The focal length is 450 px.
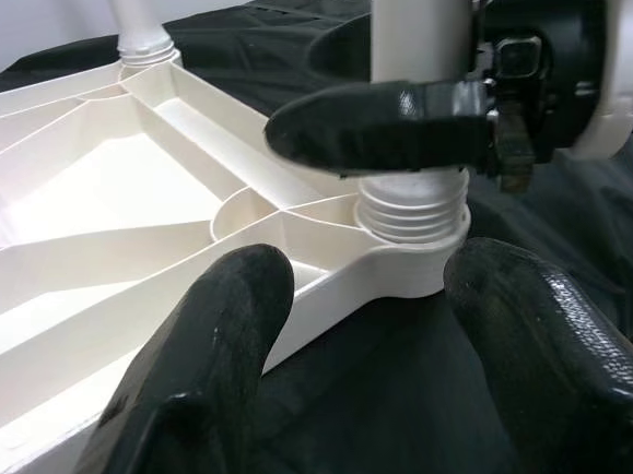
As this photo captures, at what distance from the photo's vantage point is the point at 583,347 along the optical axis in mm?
56

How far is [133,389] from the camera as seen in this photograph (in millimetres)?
56

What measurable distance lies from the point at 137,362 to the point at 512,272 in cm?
6.0

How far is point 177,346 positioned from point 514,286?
0.050m

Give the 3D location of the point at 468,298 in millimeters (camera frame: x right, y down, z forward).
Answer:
(29, 12, 83)

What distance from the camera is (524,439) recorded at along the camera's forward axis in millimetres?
65

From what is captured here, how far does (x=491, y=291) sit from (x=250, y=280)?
0.041 meters

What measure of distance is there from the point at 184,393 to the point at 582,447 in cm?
5.1

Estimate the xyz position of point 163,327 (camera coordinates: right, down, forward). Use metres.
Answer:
(-0.025, 0.015, 0.073)

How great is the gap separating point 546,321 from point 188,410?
0.157 feet

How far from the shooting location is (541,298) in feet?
0.205

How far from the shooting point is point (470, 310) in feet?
0.270

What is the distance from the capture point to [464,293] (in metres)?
0.086

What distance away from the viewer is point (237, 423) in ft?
0.203

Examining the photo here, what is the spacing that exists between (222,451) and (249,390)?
0.034 feet

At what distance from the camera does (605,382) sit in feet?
0.171

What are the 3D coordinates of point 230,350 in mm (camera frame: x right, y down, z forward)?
(-12, 16, 62)

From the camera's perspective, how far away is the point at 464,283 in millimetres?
87
